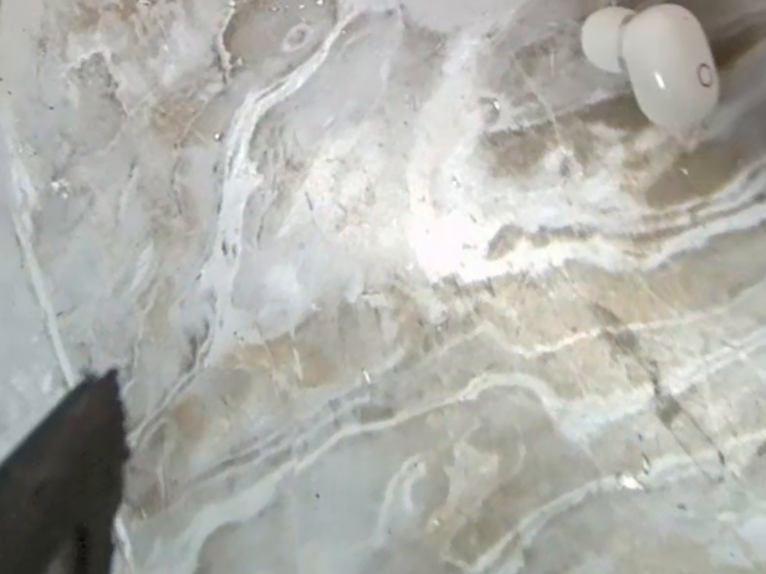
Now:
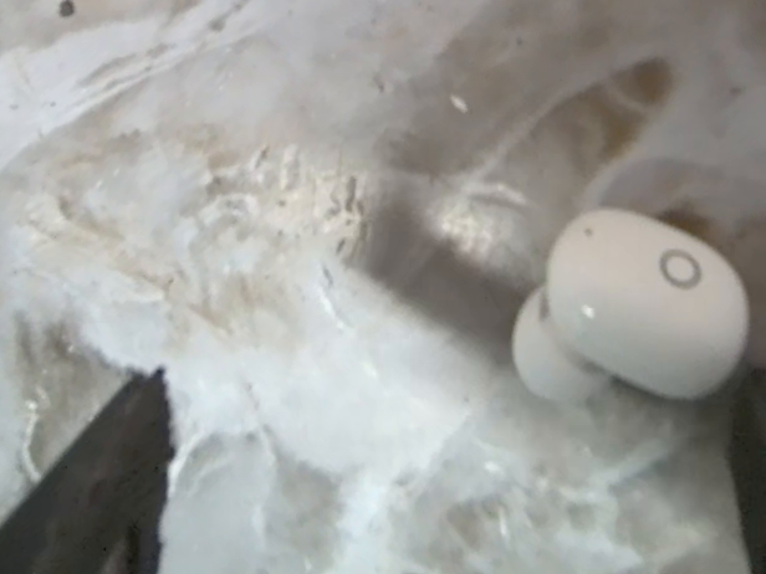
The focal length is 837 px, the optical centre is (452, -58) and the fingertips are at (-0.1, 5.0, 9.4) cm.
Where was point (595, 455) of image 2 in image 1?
[619, 6]
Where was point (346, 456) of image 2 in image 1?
[453, 21]
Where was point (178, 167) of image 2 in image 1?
out of view
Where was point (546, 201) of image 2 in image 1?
out of view
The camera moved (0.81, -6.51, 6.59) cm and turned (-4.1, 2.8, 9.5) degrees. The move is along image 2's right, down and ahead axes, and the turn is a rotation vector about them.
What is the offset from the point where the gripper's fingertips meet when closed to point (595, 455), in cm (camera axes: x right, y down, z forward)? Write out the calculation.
Match in image 1: (619, 6)
Lens distortion: small
With the camera's turn undone = (619, 6) rotated by (4.1, -2.8, -9.5) degrees = (580, -79)
Shift in y = -79 - 455 = -534 px
Pixels from centre = -79 - (-58) = -21 px
Depth = (focal length · move down - pixels from centre · move ahead) / shift = (837 · (-6.51) - (-21) · 6.59) / (-534) = (-5448.87 - (-138.39)) / (-534) = -5310.48 / (-534) = 9.9 cm
Right of the camera ≈ 1.7 cm
Down from the camera ≈ 5.7 cm
From the fingertips = (right, down, depth) - fingertips = (1.7, 5.7, 9.9) - (-0.1, 5.0, 9.4) = (1.8, 0.7, 0.5) cm
If I closed now, would that point be between the fingertips? yes
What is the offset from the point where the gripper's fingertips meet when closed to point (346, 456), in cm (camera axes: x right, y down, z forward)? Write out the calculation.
Match in image 1: (453, 21)
Lens distortion: small
With the camera's turn undone = (453, 21) rotated by (4.1, -2.8, -9.5) degrees = (420, -37)
Shift in y = -37 - 456 = -493 px
Pixels from centre = -37 - (-58) = 21 px
Depth = (focal length · move down - pixels from centre · move ahead) / shift = (837 · (-6.51) - 21 · 6.59) / (-493) = (-5448.87 - 138.39) / (-493) = -5587.26 / (-493) = 11.3 cm
Right of the camera ≈ -1.4 cm
Down from the camera ≈ 6.5 cm
From the fingertips = (right, down, depth) - fingertips = (-1.4, 6.5, 11.3) - (-0.1, 5.0, 9.4) = (-1.3, 1.5, 1.9) cm
If I closed now, would that point be between the fingertips? no
